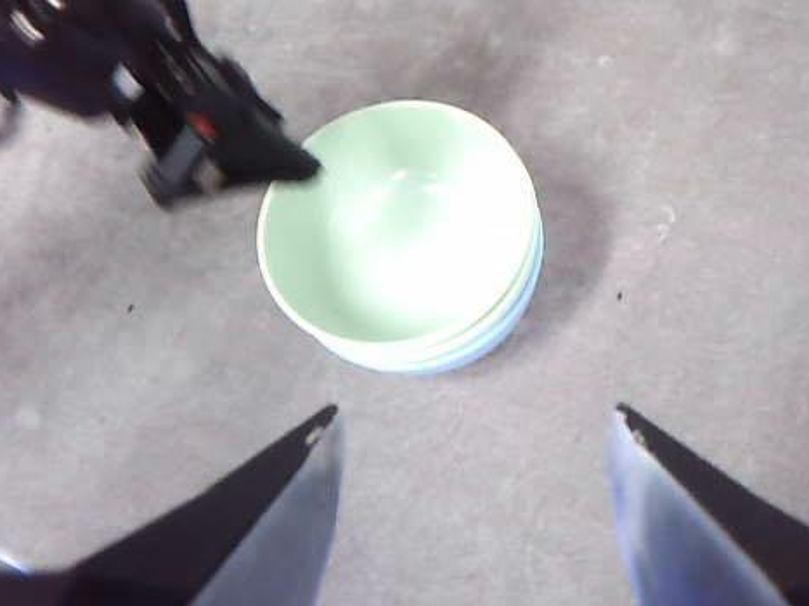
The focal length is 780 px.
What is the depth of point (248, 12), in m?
0.59
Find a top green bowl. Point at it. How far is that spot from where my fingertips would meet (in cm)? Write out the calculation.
Where the fingertips would meet: at (477, 424), depth ≈ 13.4 cm
Top green bowl: at (388, 251), depth ≈ 44.4 cm
Ahead = object depth - fingertip depth = 44.4 - 13.4 = 31.0 cm
Right of the fingertips ≈ -5.1 cm
Down from the fingertips ≈ -3.9 cm
Distance = √(ahead² + right² + down²) = √(31.0² + (-5.1)² + (-3.9)²) = 31.7 cm
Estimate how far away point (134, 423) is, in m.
0.45
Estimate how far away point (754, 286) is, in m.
0.41
